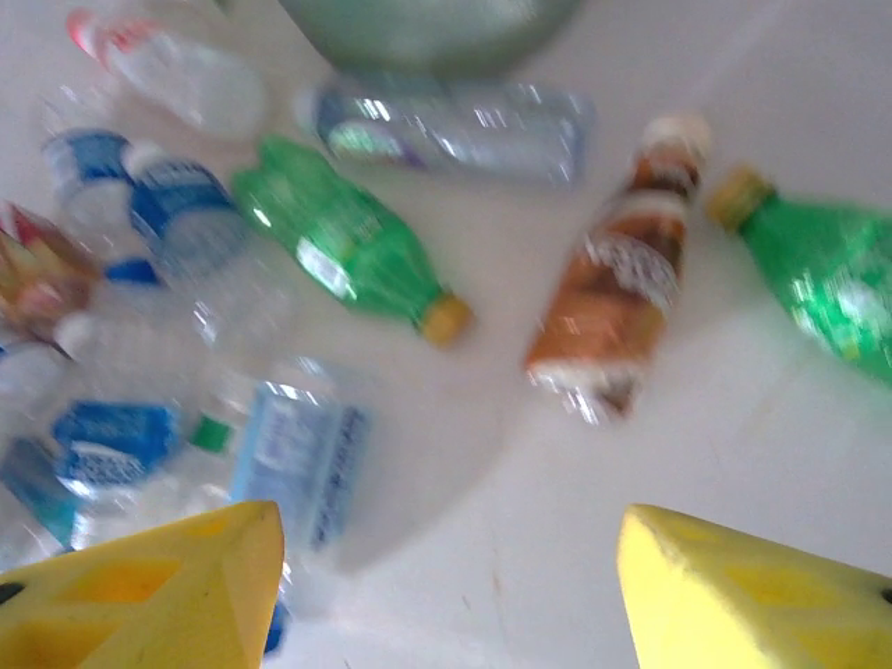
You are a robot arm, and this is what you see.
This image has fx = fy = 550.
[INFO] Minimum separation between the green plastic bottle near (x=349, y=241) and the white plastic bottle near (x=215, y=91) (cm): 4.9
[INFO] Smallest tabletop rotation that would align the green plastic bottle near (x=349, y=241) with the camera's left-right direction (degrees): 41
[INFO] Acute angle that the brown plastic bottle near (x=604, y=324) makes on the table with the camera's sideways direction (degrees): 65
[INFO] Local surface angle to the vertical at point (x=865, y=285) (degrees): 69
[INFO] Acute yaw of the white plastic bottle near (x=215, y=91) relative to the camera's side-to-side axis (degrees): 31
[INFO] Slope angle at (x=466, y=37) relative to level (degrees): 88
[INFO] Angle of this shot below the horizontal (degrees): 72
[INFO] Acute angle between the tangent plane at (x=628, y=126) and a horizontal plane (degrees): 0
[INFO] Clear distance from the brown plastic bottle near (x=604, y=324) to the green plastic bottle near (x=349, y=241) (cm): 4.6
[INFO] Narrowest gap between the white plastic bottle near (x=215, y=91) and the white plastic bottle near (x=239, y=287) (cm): 2.2
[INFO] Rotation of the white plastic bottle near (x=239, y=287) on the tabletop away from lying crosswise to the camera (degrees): 61
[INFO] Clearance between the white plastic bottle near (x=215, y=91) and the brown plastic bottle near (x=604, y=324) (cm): 23.7
